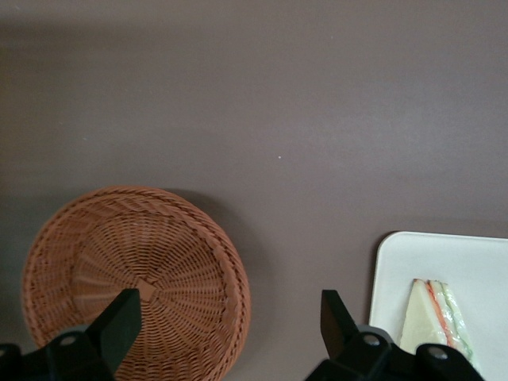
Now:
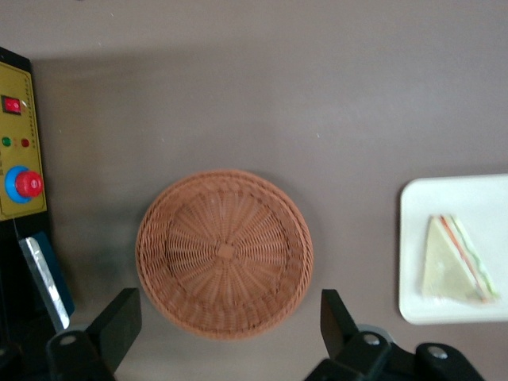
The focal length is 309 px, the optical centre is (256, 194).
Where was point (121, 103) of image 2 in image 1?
[37, 86]
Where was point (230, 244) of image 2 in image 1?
[150, 281]
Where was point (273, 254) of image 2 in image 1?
[204, 301]
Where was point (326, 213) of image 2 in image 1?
[280, 257]
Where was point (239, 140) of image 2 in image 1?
[179, 150]
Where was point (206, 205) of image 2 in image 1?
[127, 227]
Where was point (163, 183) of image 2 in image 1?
[79, 193]
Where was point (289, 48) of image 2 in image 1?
[255, 43]
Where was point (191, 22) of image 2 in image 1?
out of view
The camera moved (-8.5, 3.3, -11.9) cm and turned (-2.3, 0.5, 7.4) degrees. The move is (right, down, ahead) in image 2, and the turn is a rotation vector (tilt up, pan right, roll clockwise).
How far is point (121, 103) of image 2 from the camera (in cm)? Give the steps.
Match in image 1: (37, 86)
Lens distortion: small
Without the rotation = (37, 86) rotated by (2.3, -0.5, -7.4) degrees = (17, 101)
Shift in x = 17 - 121 = -104 px
Pixels from centre = 17 - 256 = -239 px
Depth = (focal length * move right - pixels from centre * move ahead) / shift = (309 * (-8.5) - (-239) * (-11.9)) / (-104) = (-2626.5 - 2844.1) / (-104) = -5470.6 / (-104) = 52.6 cm
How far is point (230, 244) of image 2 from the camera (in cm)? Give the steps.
Match in image 1: (150, 281)
Lens distortion: small
Without the rotation = (150, 281) rotated by (2.3, -0.5, -7.4) degrees = (159, 281)
Shift in x = 159 - 230 = -71 px
Pixels from centre = 159 - 256 = -97 px
Depth = (focal length * move right - pixels from centre * move ahead) / shift = (309 * (-8.5) - (-97) * (-11.9)) / (-71) = (-2626.5 - 1154.3) / (-71) = -3780.8 / (-71) = 53.3 cm
